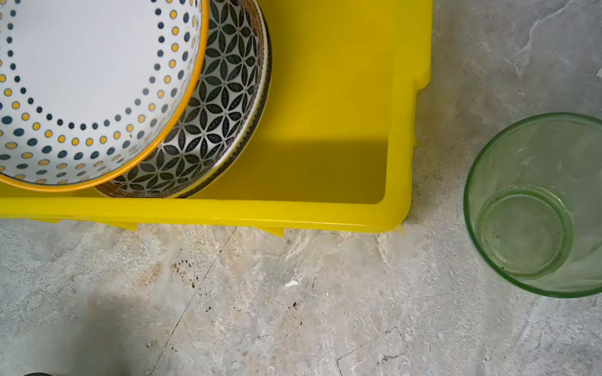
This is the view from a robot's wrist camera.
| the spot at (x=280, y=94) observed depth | 337 millimetres |
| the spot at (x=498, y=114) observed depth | 264 millimetres |
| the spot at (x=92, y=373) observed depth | 344 millimetres |
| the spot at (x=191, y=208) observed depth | 225 millimetres |
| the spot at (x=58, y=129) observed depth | 299 millimetres |
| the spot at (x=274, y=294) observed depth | 293 millimetres |
